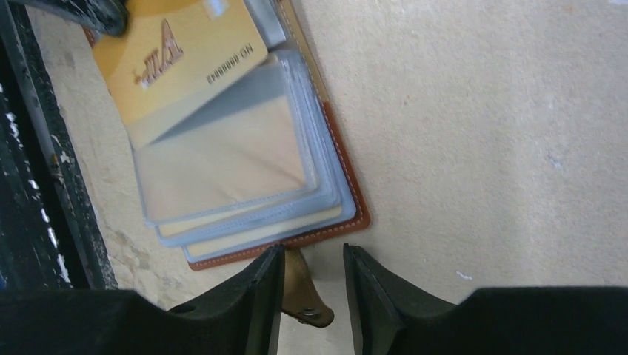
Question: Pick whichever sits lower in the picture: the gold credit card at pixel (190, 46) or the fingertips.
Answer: The fingertips.

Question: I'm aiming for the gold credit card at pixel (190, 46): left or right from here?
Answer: Left.

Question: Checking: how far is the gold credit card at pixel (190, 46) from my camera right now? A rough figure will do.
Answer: 0.13 m.

